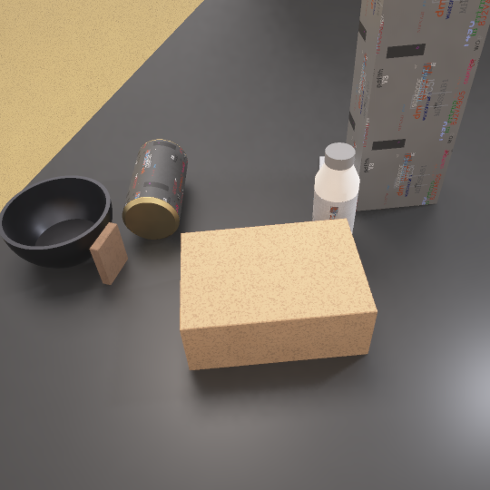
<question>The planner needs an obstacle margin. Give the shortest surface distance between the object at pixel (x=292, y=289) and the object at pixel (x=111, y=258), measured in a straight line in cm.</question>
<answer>about 8.0 cm</answer>
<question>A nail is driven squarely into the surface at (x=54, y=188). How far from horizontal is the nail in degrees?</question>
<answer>about 7 deg</answer>
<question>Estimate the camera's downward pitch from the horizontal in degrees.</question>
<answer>about 46 deg</answer>
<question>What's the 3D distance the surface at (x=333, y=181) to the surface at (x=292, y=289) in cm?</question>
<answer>about 13.1 cm</answer>
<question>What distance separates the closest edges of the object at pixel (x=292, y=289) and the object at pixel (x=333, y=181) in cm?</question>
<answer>about 2.1 cm</answer>
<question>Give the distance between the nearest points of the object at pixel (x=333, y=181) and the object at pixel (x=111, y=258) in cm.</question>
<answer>about 21.7 cm</answer>
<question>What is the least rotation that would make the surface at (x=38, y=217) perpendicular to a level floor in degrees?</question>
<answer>about 29 deg</answer>
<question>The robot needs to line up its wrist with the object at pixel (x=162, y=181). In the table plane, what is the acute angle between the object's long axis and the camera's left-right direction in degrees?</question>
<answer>about 90 deg</answer>
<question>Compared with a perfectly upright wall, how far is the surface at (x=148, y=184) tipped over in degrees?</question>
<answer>about 90 deg</answer>
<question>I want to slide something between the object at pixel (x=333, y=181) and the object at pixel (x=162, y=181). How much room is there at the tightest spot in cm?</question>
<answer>about 15.3 cm</answer>
